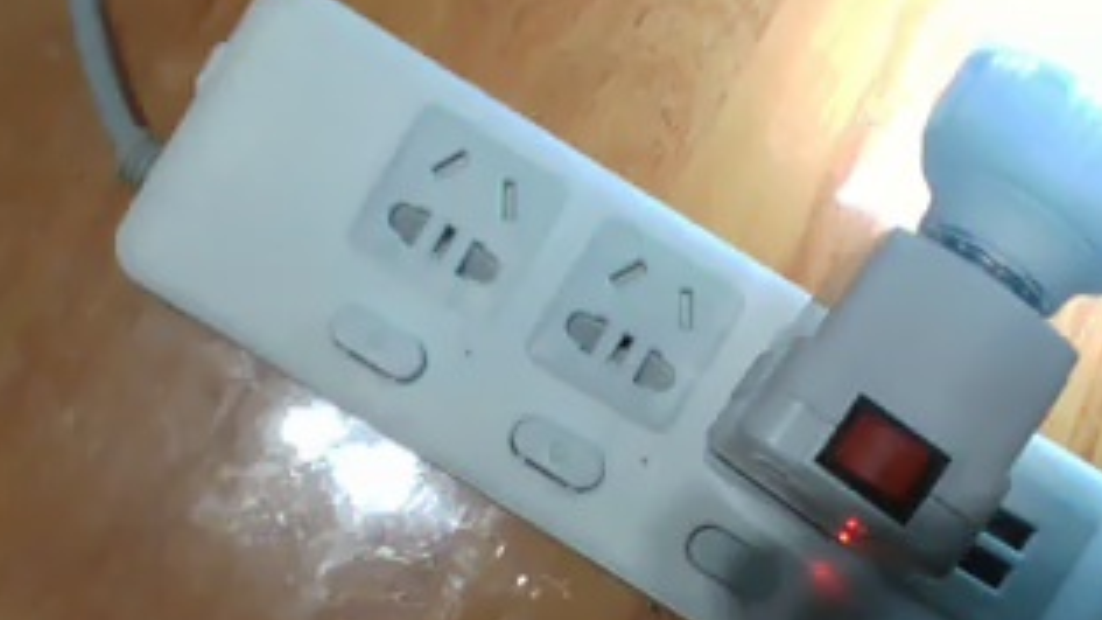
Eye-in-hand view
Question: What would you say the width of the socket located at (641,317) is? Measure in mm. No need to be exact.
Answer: 34mm.

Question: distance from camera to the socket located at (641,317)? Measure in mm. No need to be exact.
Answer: 330mm.

